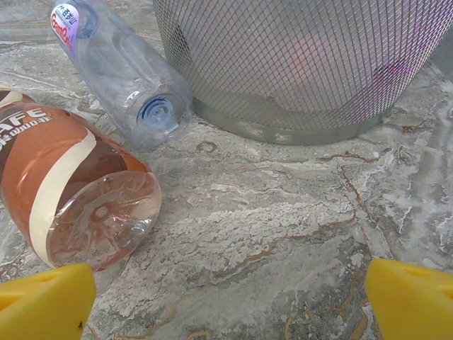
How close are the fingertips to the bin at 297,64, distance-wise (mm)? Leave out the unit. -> 114
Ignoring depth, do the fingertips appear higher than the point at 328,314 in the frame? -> yes
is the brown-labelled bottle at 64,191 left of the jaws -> yes
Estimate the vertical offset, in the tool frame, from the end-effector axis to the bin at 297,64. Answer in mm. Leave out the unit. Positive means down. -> -60
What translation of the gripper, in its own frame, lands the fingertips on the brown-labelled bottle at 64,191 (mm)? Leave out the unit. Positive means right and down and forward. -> -62, -21, 20
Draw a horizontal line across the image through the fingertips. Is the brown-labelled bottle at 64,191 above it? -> yes
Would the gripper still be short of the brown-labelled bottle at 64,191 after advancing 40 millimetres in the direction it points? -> no
